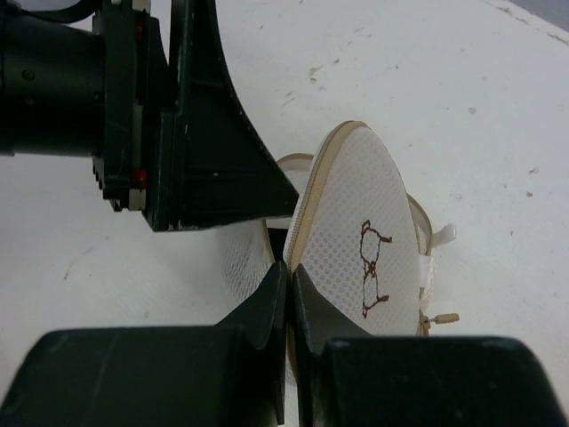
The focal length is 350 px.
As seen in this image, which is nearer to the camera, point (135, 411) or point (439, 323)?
point (135, 411)

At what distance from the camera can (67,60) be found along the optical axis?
0.133 metres

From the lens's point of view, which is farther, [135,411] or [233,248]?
[233,248]

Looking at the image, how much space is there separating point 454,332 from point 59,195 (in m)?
0.429

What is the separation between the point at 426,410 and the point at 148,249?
363mm

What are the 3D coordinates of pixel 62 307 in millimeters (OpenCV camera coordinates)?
(-228, 88, 344)

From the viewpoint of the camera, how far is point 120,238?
0.361 meters

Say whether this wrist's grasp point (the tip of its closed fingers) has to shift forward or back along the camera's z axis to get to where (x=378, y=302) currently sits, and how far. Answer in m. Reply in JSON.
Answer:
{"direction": "forward", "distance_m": 0.035}

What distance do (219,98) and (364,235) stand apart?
9.4 centimetres

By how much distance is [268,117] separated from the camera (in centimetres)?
39.2

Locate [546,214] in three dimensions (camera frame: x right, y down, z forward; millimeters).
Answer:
(253, -4, 343)

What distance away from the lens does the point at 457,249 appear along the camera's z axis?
33.9 cm

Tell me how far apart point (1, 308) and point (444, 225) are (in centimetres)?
45.1

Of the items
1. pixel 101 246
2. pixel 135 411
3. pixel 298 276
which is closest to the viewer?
pixel 135 411

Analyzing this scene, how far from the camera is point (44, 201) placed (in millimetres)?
378

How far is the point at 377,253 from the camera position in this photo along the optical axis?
0.604 feet

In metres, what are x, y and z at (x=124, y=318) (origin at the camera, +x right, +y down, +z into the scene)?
(-0.163, 0.096, 0.338)

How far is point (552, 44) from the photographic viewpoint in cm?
39.9

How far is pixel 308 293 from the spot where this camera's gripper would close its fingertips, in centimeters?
4.2

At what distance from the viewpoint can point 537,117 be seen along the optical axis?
0.374m

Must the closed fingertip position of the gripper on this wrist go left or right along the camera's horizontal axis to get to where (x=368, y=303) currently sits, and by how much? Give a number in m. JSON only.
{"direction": "right", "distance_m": 0.040}

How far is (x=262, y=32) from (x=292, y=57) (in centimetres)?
5.4

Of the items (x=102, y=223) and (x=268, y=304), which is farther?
(x=102, y=223)

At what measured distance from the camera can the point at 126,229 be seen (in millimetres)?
363

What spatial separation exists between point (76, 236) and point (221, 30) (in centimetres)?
29.6

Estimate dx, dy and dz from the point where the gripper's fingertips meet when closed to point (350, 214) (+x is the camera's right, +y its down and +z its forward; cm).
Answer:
(3.0, -2.0, 1.7)

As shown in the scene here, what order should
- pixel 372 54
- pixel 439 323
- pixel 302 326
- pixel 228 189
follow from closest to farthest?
pixel 302 326 < pixel 228 189 < pixel 439 323 < pixel 372 54
